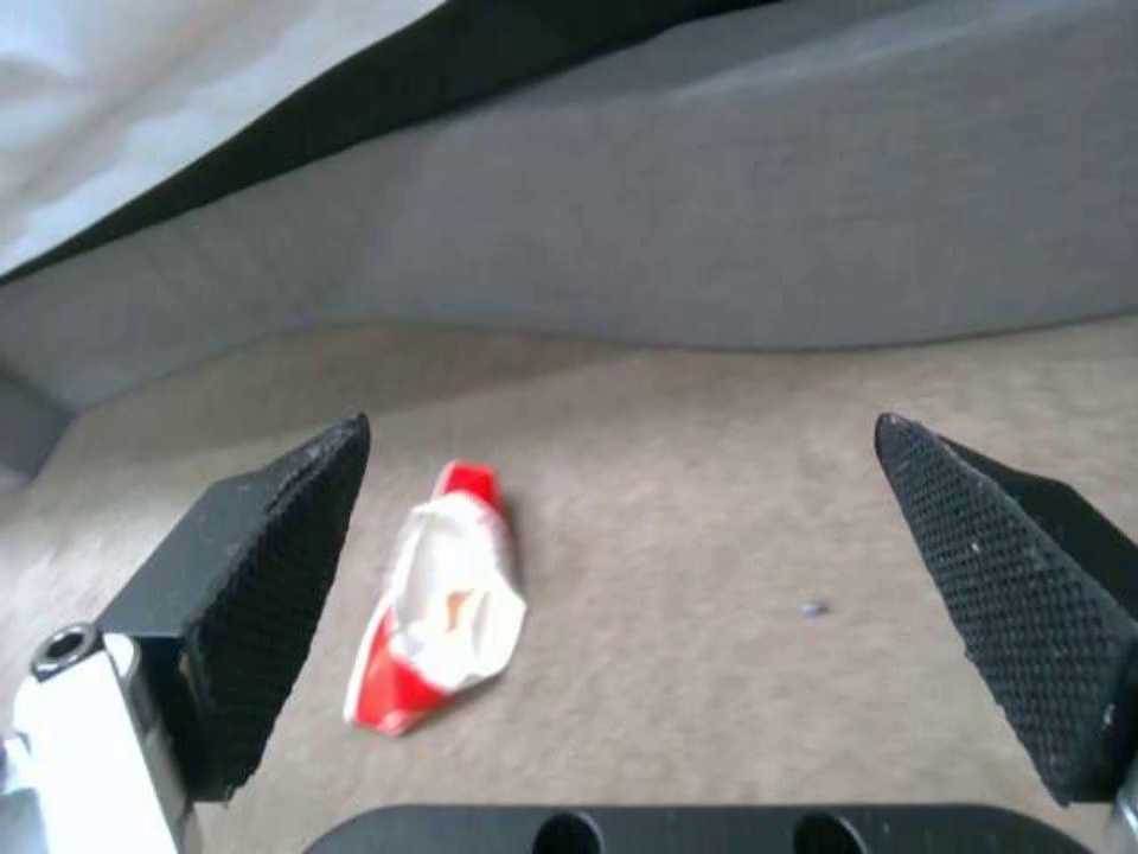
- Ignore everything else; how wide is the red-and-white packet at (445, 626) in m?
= 0.099
